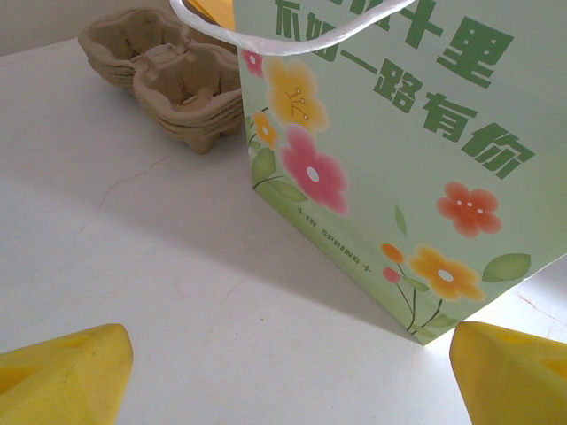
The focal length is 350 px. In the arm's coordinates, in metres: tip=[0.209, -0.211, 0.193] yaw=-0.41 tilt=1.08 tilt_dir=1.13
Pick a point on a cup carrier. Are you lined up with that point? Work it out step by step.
Cup carrier: pixel (168, 80)
Spot straight below the gripper: (276, 415)
Offset right in the image ≈ -0.113 m
Offset up in the image ≈ 0.293 m
Image right, in the arm's axes = (cos(yaw), sin(yaw)) = (cos(-0.41), sin(-0.41)) = (0.917, -0.399)
Image up, in the arm's axes = (-sin(yaw), cos(yaw)) = (0.399, 0.917)
Move = offset right * image right + offset up * image up = -0.113 * (0.917, -0.399) + 0.293 * (0.399, 0.917) = (0.013, 0.314) m
Goal = tip + move = (0.209, -0.211) + (0.013, 0.314) = (0.222, 0.103) m
Distance to move = sqrt(0.013^2 + 0.314^2) = 0.314 m
Lined up (within 0.02 m)? 0.314 >= 0.02, so no
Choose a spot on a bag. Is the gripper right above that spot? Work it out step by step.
Bag: pixel (399, 159)
Spot straight below the gripper: (276, 415)
Offset right in the image ≈ 0.058 m
Offset up in the image ≈ 0.096 m
Image right, in the arm's axes = (cos(yaw), sin(yaw)) = (cos(-0.41), sin(-0.41)) = (0.917, -0.399)
Image up, in the arm's axes = (-sin(yaw), cos(yaw)) = (0.399, 0.917)
Move = offset right * image right + offset up * image up = 0.058 * (0.917, -0.399) + 0.096 * (0.399, 0.917) = (0.091, 0.065) m
Goal = tip + move = (0.209, -0.211) + (0.091, 0.065) = (0.300, -0.146) m
Distance to move = sqrt(0.091^2 + 0.065^2) = 0.112 m
Lined up (within 0.02 m)? 0.112 >= 0.02, so no
